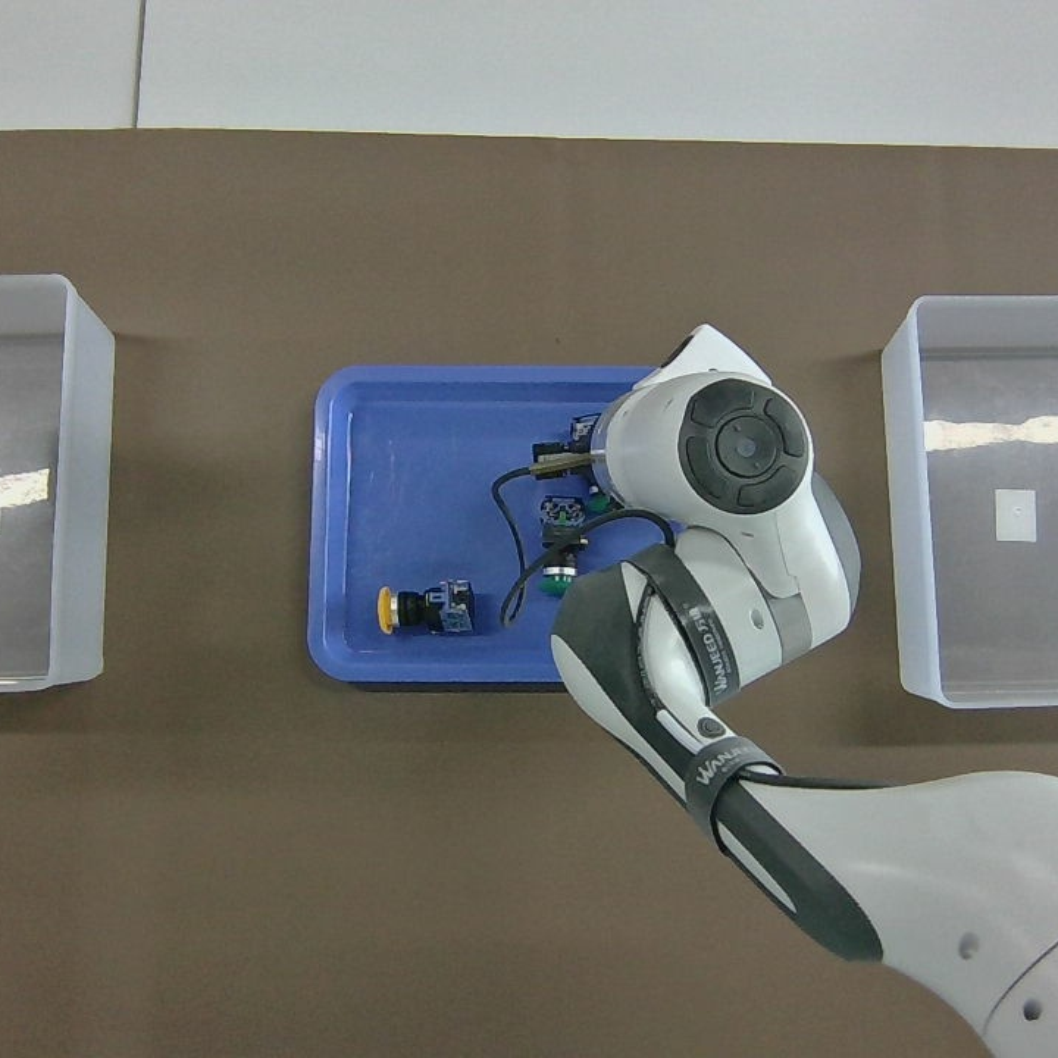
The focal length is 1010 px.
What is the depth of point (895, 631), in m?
0.866
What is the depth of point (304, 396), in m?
0.891
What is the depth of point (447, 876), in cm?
84.1
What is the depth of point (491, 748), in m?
0.856
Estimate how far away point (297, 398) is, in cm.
89.3
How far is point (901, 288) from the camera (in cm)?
91.3
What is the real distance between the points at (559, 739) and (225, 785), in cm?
28.4
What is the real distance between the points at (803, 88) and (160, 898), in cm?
91.5
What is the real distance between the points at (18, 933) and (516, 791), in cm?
42.1
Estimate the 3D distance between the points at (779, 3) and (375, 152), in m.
0.412
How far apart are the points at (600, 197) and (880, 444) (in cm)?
33.9
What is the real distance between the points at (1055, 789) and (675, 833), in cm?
45.8
